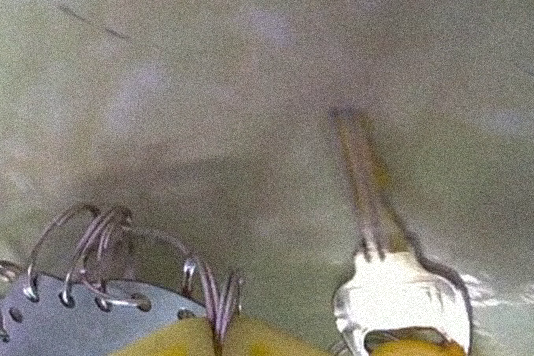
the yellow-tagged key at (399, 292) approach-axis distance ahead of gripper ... 2.2 centimetres
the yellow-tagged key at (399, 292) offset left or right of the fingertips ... 3.5 centimetres right
